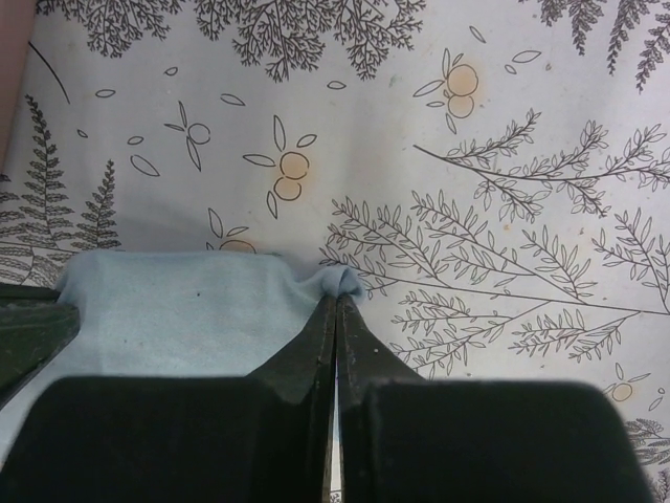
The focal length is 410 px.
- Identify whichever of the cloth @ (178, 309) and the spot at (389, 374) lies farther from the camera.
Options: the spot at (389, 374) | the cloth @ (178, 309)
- the cloth @ (178, 309)
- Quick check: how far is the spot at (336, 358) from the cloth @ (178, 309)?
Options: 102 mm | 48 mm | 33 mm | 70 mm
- 70 mm
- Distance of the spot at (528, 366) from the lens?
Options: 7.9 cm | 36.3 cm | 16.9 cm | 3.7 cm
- 16.9 cm
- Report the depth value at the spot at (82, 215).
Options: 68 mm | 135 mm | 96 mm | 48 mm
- 135 mm
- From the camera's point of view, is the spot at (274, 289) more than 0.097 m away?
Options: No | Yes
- Yes
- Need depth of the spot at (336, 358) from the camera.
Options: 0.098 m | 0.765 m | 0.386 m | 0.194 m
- 0.098 m
